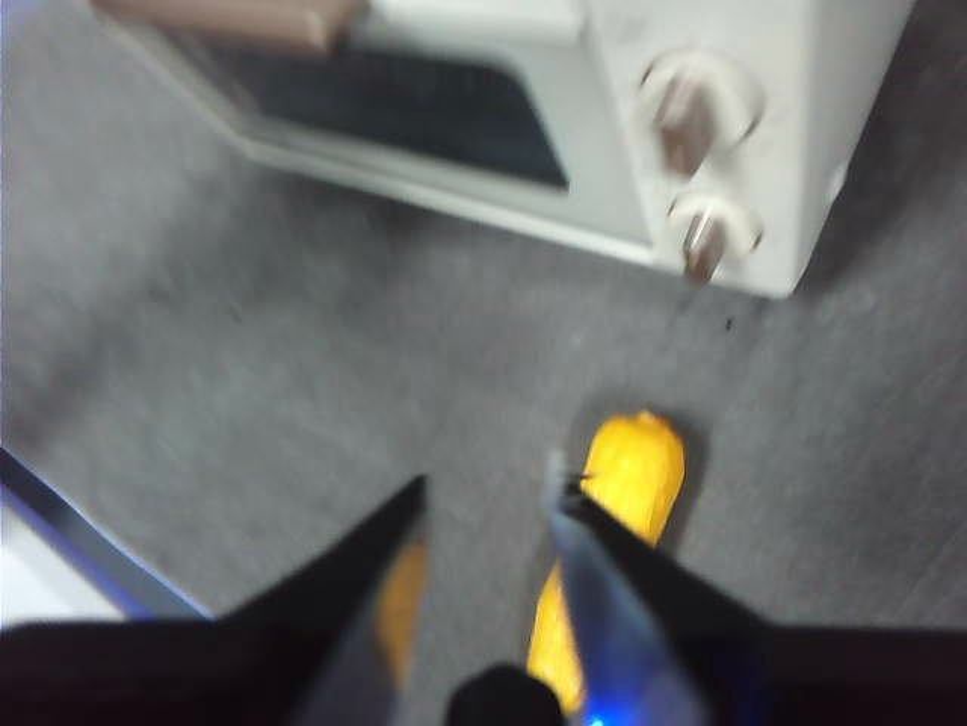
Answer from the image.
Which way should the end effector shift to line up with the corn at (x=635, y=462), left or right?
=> right
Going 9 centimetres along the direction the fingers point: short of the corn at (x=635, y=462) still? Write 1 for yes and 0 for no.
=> 1
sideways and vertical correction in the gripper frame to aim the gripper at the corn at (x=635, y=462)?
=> right 6.2 centimetres and down 7.7 centimetres
